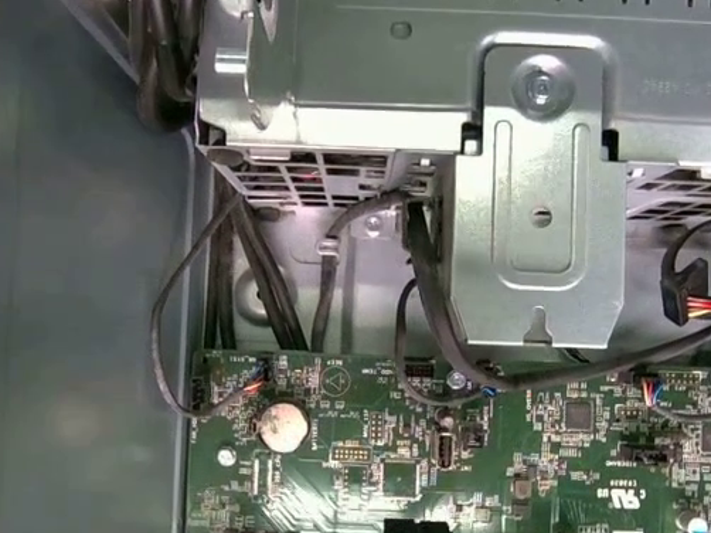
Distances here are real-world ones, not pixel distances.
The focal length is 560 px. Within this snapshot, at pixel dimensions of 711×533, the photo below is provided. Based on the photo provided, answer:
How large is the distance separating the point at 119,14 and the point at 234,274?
119mm

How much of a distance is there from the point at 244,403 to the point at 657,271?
19.1 cm

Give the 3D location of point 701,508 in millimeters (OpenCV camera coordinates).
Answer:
(145, 101, 226)

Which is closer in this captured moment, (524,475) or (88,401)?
(88,401)

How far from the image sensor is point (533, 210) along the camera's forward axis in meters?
0.155

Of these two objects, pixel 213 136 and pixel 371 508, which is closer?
pixel 213 136

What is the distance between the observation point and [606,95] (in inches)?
6.28

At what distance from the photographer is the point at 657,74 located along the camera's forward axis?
0.160m

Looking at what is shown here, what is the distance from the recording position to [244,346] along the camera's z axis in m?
0.252

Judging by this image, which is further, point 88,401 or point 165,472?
point 165,472

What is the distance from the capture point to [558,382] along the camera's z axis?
224mm

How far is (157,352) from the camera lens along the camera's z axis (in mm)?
192

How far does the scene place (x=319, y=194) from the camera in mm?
221

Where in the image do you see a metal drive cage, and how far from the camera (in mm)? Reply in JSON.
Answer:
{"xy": [533, 206], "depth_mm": 155}

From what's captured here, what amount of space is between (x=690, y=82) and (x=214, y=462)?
21.5 centimetres

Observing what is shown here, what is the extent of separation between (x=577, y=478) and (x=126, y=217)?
0.200 metres

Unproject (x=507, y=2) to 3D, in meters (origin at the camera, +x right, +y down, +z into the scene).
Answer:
(0.043, -0.074, 0.161)

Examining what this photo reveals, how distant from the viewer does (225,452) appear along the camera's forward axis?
227mm
